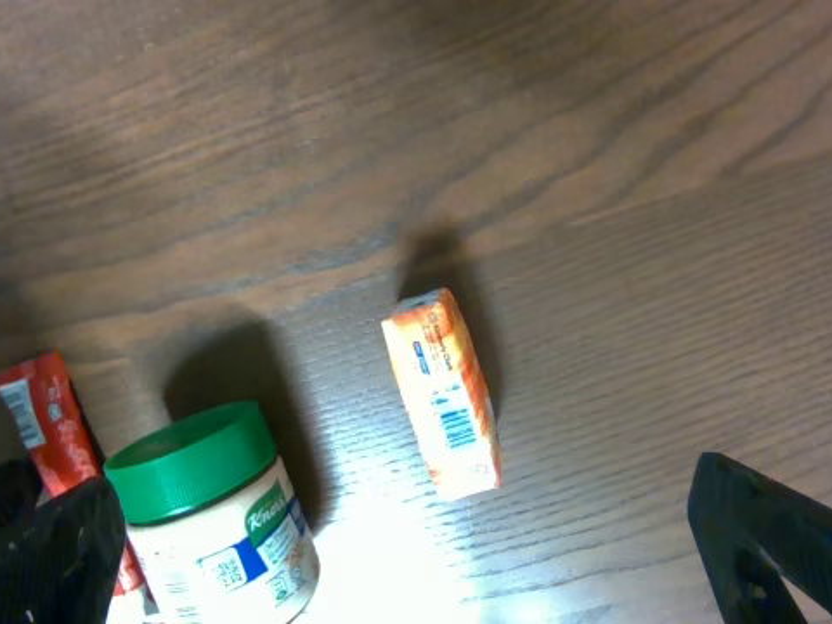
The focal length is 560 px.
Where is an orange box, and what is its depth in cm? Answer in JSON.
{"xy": [444, 396], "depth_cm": 20.6}
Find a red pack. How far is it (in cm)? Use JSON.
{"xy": [33, 383], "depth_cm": 26.3}
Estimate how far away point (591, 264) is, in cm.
24.9
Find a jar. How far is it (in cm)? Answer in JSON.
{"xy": [217, 529], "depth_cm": 20.8}
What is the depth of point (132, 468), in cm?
21.1
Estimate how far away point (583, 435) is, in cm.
25.9
